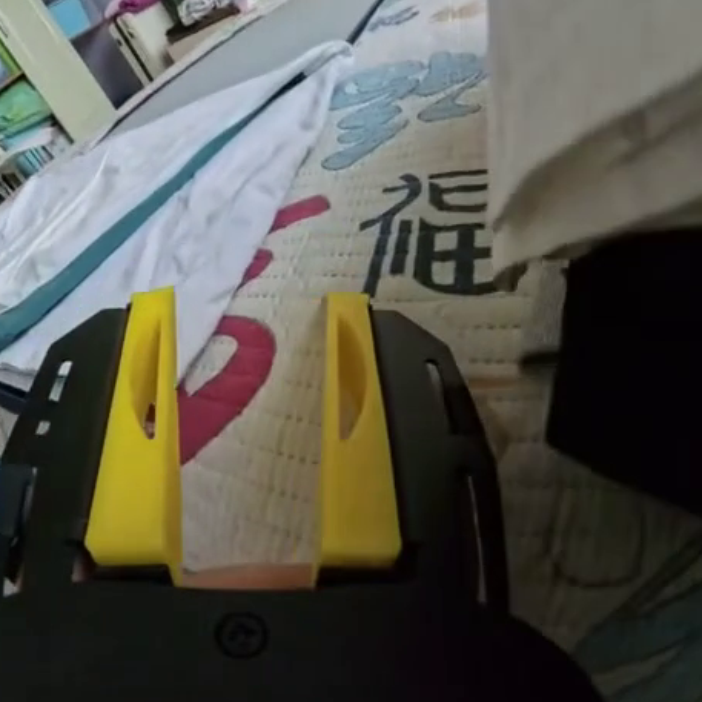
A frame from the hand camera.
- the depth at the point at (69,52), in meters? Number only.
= 2.5
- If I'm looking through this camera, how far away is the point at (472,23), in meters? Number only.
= 0.4
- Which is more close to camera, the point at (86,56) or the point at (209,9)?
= point at (209,9)
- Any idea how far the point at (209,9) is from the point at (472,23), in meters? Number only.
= 2.4
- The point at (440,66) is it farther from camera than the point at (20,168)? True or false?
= False.
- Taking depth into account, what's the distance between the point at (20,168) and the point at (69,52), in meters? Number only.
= 1.1
